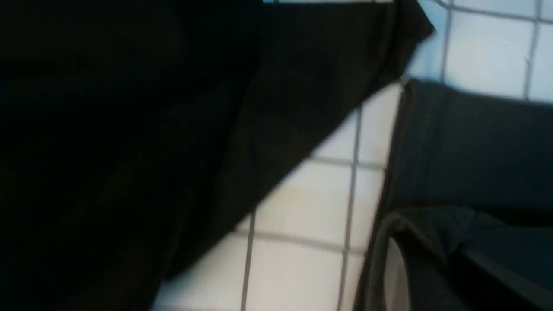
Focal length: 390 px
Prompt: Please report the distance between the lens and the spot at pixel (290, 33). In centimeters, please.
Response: about 18.1 cm

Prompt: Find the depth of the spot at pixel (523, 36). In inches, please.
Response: about 7.8 in

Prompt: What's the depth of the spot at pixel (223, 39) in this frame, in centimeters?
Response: about 16.2 cm

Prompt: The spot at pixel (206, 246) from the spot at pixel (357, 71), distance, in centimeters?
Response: about 11.0 cm

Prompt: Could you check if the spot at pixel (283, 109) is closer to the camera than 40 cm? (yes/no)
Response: yes

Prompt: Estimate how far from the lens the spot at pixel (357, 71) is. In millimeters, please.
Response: about 186 mm

